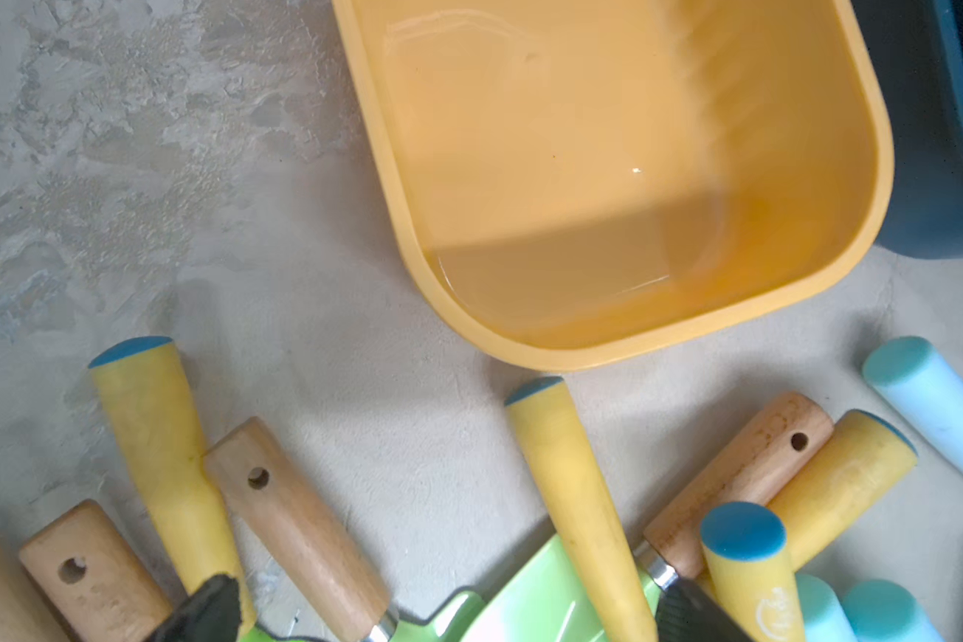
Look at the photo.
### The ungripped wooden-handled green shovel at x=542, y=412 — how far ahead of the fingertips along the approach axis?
0.083 m

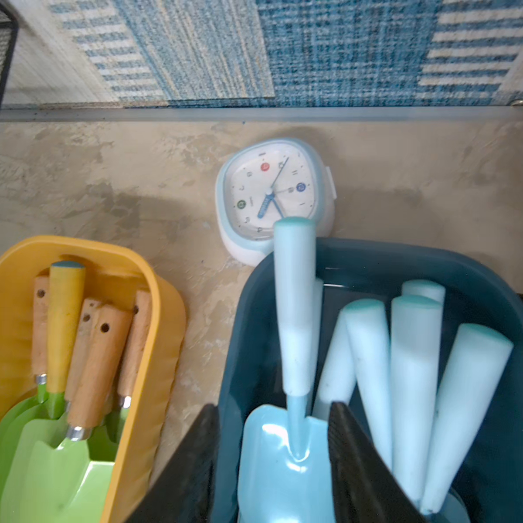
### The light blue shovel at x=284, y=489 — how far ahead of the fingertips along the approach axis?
0.042 m

